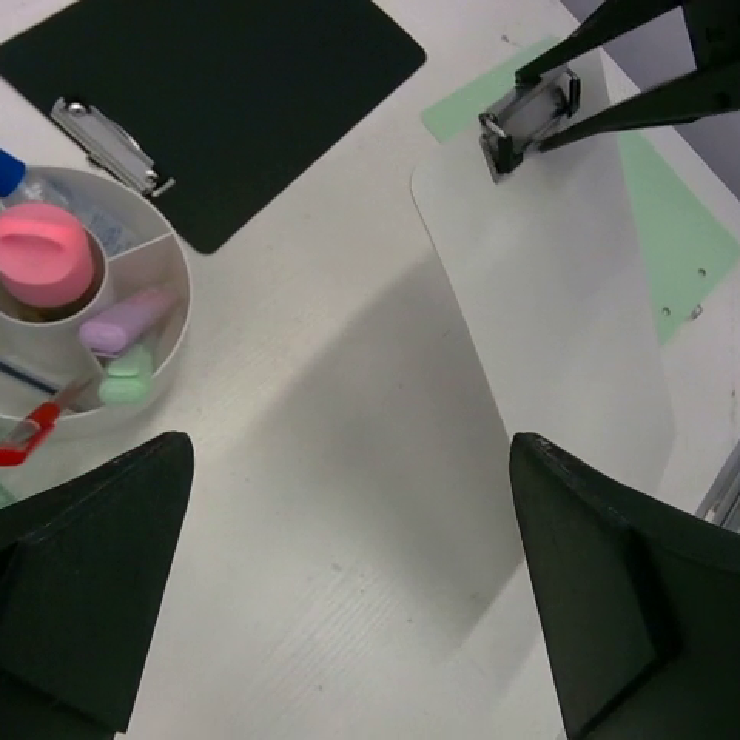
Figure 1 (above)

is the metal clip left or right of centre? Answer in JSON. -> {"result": "left"}
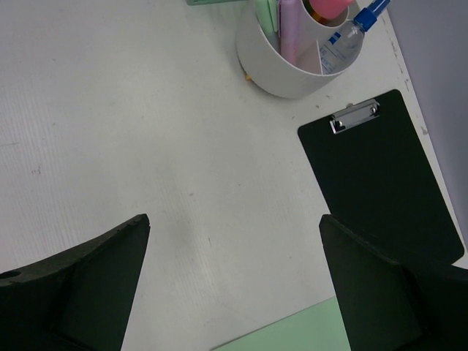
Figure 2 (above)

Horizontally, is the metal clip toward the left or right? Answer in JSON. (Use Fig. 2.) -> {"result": "right"}
